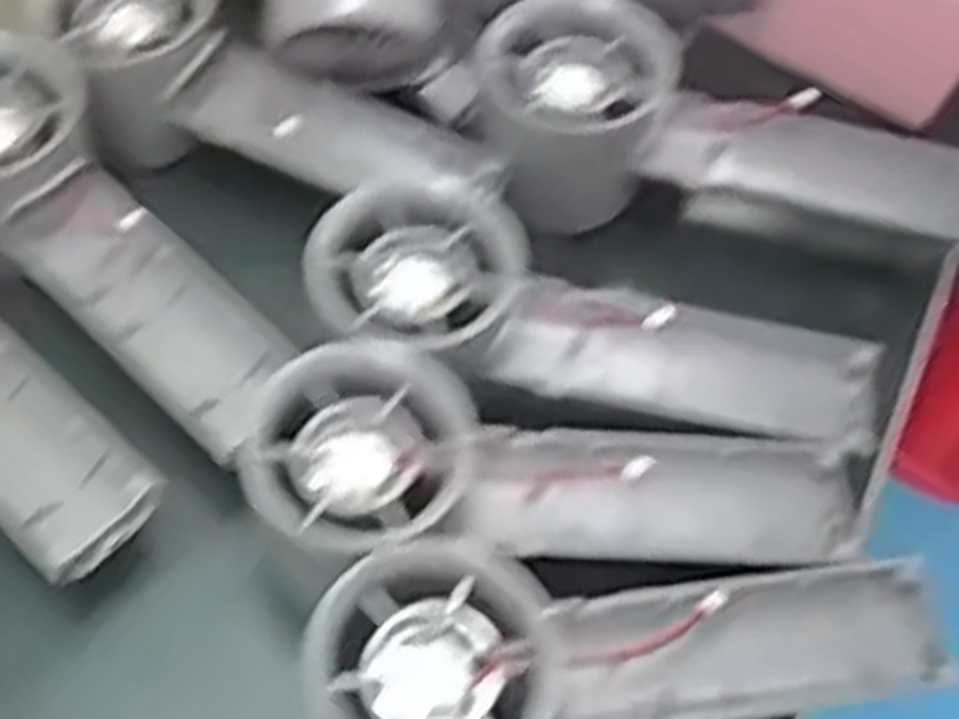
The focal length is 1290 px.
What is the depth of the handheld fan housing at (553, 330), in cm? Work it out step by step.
Edges: (314, 228), (873, 428)
Actual size ≈ 16.9 cm
Apparent size = sqrt((873 - 314)^2 + (428 - 228)^2) = 594 px
Depth = focal length * actual size / apparent size = 1290 * 16.9 / 594 = 36.7 cm
